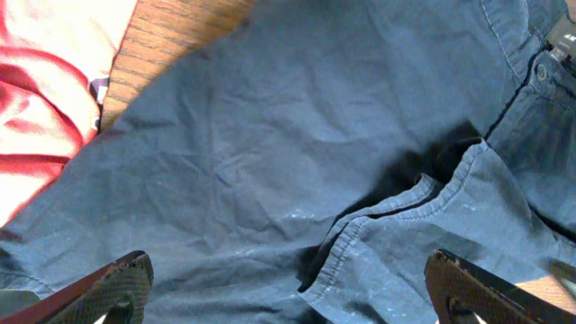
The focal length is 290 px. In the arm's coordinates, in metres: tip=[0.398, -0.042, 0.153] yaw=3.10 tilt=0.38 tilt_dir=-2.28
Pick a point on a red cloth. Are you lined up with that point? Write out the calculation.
Red cloth: pixel (60, 34)
Where the gripper would land: (244, 171)
Error right in the image ≈ -0.121 m
Error up in the image ≈ 0.099 m
Image right, in the arm's axes = (cos(yaw), sin(yaw)) = (cos(3.10), sin(3.10)) = (-0.999, 0.042)
Image up, in the arm's axes = (-sin(yaw), cos(yaw)) = (-0.042, -0.999)
Move = error right · image right + error up · image up = -0.121 · (-0.999, 0.042) + 0.099 · (-0.042, -0.999) = (0.117, -0.104) m
New position = tip + move = (0.398, -0.042) + (0.117, -0.104) = (0.515, -0.146) m
Distance to move = √(0.117² + (-0.104)²) = 0.157 m
Lined up (within 0.02 m)? 0.157 ≥ 0.02, so no
